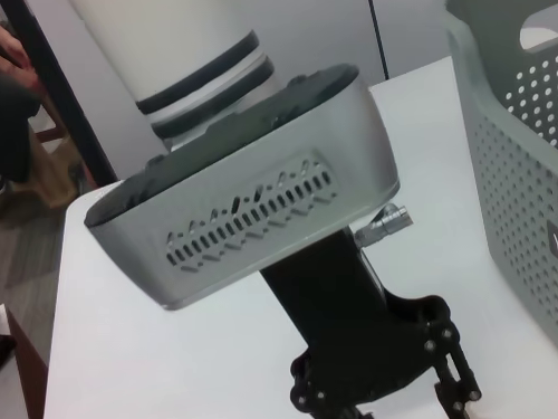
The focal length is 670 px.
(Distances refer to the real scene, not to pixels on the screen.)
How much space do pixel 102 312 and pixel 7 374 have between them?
1.298 feet

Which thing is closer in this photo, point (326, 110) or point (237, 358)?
point (326, 110)

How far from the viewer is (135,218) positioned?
224 mm

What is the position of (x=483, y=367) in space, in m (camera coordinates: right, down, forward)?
(0.128, 0.098, 0.418)

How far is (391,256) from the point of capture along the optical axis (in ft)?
1.749

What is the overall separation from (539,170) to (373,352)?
0.124 metres

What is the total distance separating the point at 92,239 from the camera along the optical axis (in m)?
0.700

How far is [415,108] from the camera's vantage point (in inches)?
28.19

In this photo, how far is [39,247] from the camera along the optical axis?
2.204 meters

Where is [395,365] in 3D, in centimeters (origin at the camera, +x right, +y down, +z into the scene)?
(5.1, 6.8, 29.4)

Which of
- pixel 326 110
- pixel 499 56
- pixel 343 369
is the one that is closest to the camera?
pixel 326 110

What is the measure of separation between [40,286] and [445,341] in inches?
74.23

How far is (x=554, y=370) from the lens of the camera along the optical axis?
40.0 centimetres

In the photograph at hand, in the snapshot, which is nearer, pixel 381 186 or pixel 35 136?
pixel 381 186

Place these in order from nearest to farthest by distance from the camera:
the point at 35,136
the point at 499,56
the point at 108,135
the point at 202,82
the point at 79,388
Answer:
1. the point at 202,82
2. the point at 499,56
3. the point at 79,388
4. the point at 108,135
5. the point at 35,136

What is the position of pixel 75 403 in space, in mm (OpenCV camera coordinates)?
(-151, 144, 510)

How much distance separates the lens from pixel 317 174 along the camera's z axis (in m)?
0.215

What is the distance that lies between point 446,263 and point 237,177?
1.070ft

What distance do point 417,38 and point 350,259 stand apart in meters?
0.691

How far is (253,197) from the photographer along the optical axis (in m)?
0.219

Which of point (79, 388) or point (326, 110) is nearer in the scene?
point (326, 110)

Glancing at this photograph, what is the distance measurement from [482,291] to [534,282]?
0.254 ft

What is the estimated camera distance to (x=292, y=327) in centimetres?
50.1
